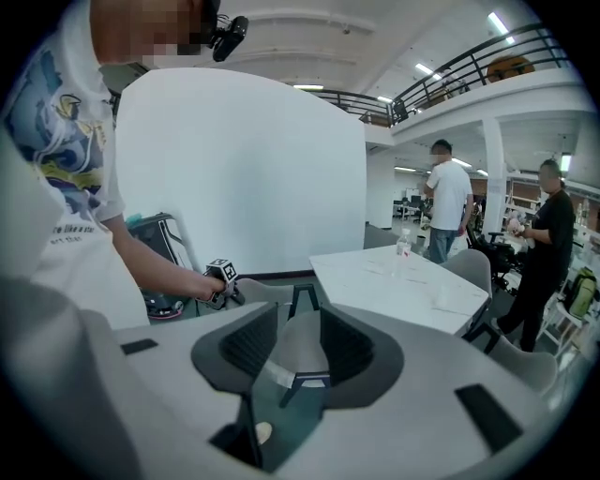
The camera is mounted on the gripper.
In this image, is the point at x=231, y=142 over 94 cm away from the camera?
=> Yes.
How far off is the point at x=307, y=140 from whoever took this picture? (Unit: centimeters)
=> 144.8 cm.
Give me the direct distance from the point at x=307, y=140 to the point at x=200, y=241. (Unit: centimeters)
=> 186.0 cm.
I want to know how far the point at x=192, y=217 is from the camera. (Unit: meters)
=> 1.581 m.
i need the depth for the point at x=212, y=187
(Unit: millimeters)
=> 1503 mm.
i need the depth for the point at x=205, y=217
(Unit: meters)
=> 1.598 m.
